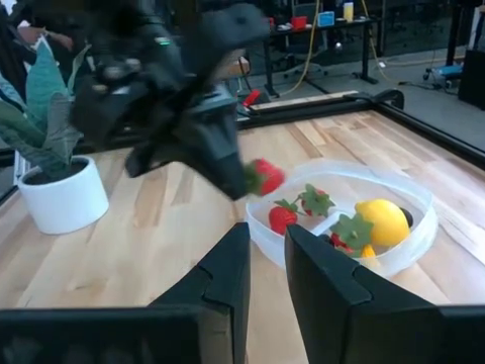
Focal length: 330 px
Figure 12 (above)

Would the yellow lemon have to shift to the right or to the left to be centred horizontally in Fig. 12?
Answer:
left
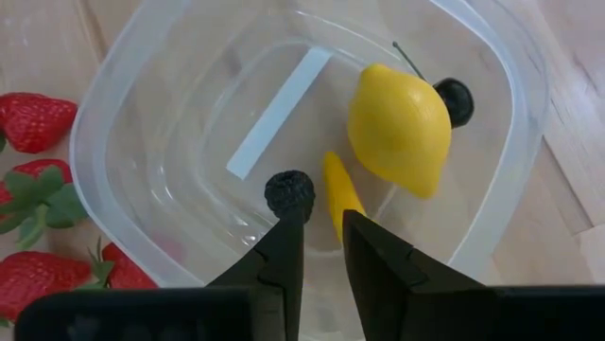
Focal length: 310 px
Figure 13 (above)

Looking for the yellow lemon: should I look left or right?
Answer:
right
